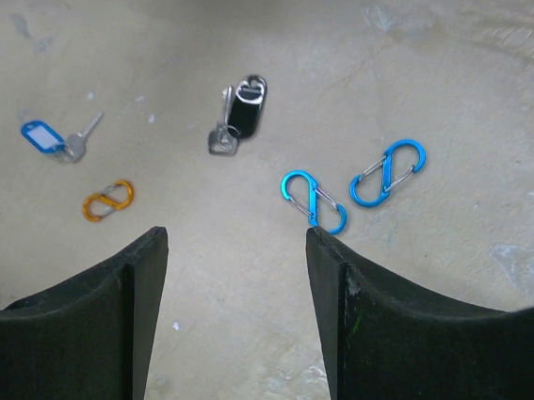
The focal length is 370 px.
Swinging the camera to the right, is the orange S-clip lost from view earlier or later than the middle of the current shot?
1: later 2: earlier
2

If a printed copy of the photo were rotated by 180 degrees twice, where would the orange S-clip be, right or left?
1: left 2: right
1

